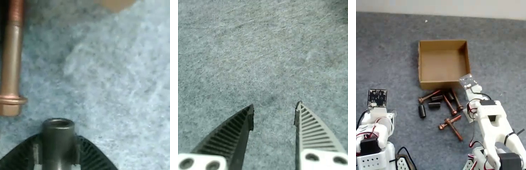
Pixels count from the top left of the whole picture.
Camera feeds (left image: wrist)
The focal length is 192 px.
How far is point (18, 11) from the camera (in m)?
0.097
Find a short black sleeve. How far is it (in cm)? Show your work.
Location: (58, 132)
Edges: (34, 151), (79, 151)
Apparent span = 79 - 34 = 45 px
Physical span ≈ 2.5 cm
Distance = focal length * physical span / apparent span = 192 * 2.5 / 45 = 10.7 cm
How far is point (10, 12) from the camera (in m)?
0.096
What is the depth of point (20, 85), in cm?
11.2
